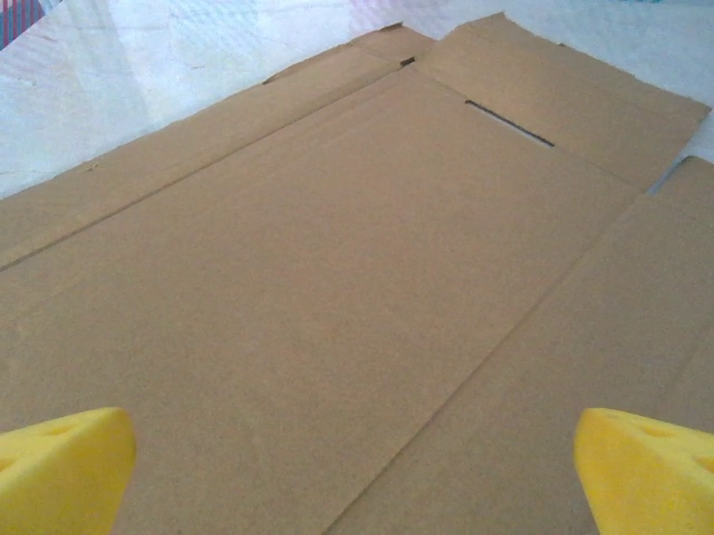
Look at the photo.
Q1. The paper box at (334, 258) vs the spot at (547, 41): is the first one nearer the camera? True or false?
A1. True.

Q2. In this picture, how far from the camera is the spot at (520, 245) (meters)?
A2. 0.195 meters.

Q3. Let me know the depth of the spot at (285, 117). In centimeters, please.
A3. 25.0 centimeters.

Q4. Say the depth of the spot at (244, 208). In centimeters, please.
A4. 20.5 centimeters.

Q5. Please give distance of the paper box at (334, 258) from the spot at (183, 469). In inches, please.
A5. 3.8 inches.

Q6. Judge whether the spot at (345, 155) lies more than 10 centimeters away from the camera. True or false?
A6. True.

